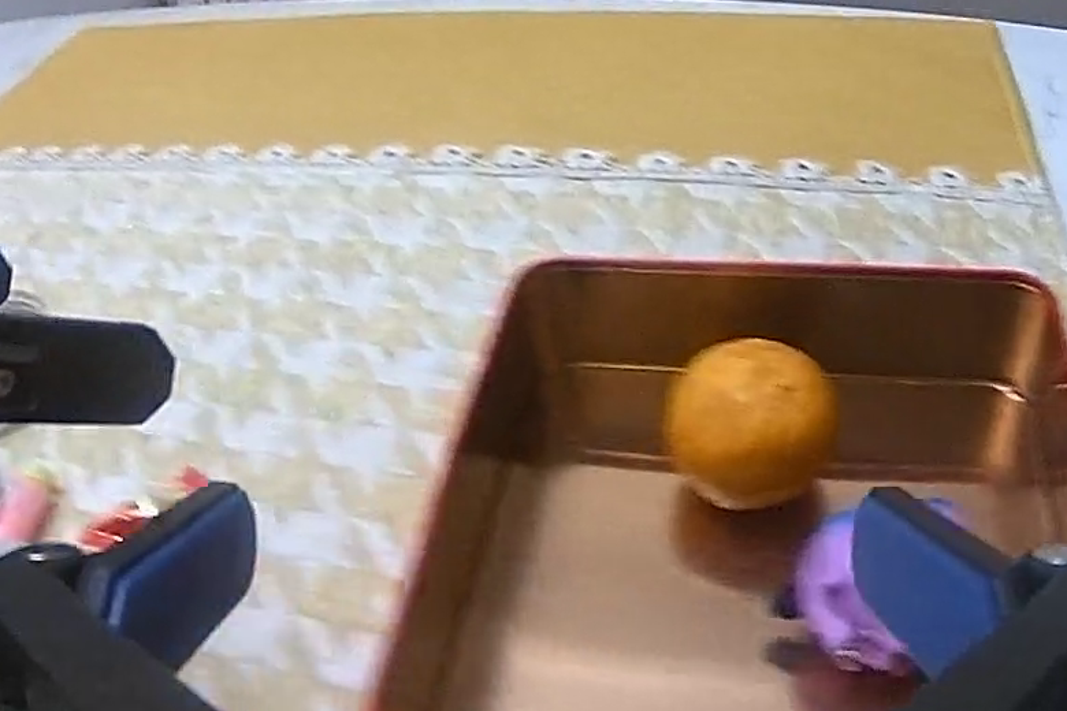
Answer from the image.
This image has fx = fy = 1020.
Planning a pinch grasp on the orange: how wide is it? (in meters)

About 0.052 metres.

